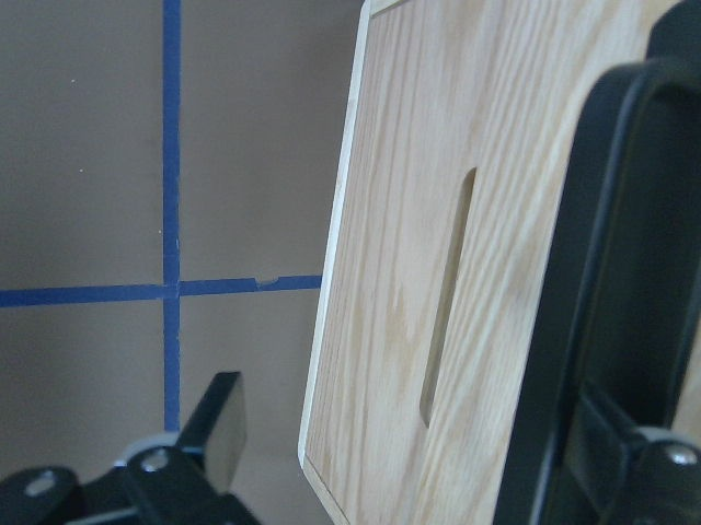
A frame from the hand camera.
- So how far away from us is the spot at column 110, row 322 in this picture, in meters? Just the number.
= 0.316
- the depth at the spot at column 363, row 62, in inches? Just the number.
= 12.9
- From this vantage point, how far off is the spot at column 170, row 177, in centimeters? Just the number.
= 31.3
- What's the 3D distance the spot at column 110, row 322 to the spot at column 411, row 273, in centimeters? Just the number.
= 19.2
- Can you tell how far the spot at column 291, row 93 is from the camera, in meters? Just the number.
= 0.333
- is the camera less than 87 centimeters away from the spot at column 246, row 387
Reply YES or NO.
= YES
